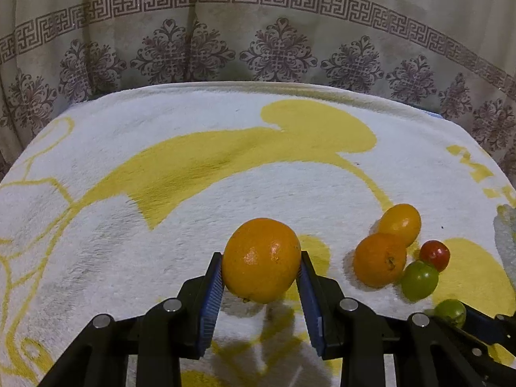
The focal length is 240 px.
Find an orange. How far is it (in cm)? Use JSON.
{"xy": [261, 256], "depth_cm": 10.1}
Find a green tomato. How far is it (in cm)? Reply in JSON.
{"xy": [420, 281], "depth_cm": 13.5}
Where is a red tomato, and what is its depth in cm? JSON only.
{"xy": [433, 252], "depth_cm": 15.4}
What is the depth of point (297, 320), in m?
0.136
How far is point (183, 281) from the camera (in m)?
0.143
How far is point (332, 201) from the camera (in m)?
0.207
